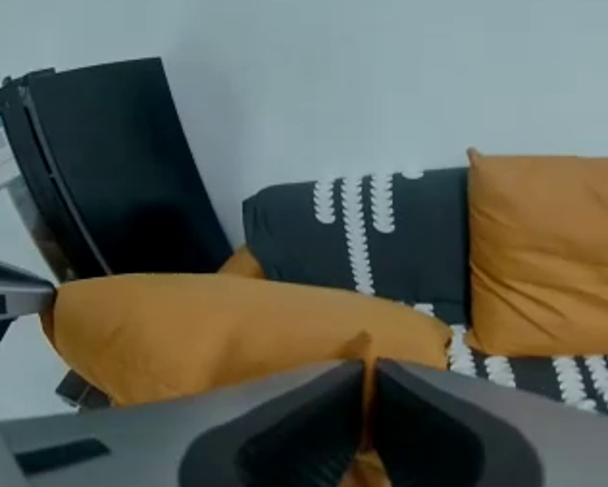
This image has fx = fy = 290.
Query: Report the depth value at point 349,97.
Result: around 0.545 m
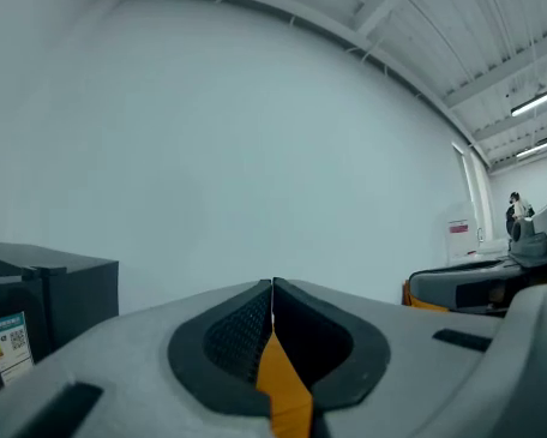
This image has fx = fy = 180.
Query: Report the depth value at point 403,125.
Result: around 1.302 m
